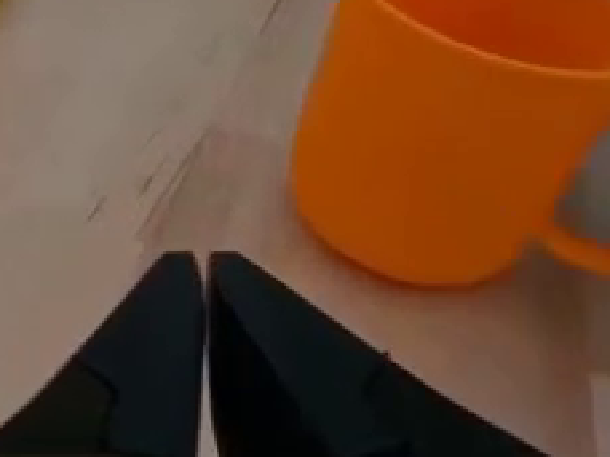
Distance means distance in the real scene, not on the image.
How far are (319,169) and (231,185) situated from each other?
42mm

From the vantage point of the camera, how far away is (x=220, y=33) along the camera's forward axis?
1.277 ft

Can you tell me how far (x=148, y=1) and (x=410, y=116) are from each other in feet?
0.63

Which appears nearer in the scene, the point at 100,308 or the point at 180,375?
the point at 180,375

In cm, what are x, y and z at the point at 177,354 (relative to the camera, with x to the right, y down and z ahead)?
(-1.1, 1.1, 7.6)

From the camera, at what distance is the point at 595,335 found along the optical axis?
0.31m

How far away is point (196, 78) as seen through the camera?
356mm

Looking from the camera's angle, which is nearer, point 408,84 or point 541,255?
point 408,84

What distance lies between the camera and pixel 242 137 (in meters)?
0.33

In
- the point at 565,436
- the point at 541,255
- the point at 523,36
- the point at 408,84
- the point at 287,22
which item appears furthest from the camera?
the point at 287,22

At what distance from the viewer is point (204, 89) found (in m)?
0.35

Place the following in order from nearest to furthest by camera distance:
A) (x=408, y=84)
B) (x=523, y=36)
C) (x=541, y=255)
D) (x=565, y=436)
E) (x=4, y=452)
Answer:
(x=4, y=452) → (x=408, y=84) → (x=565, y=436) → (x=523, y=36) → (x=541, y=255)

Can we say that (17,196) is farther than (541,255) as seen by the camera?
No

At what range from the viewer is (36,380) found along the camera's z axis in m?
0.23

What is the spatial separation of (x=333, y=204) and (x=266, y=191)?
0.04 meters

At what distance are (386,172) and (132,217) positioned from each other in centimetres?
8.4

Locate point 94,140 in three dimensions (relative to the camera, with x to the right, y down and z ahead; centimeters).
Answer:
(-7.7, -3.2, 30.8)

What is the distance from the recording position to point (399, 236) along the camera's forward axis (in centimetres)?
27.5

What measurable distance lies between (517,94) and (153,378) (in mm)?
183

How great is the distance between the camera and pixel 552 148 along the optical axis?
252 mm

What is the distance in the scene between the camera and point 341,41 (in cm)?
26.0

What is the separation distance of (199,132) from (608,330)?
0.15m

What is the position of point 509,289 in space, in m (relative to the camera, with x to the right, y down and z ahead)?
(0.066, 0.020, 0.311)
